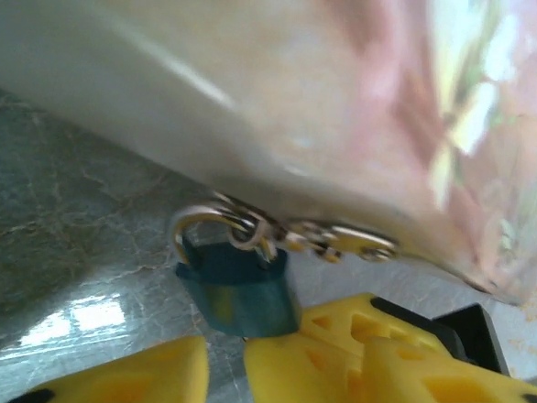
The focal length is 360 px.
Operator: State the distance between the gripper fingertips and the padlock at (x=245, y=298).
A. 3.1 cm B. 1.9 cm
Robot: B. 1.9 cm
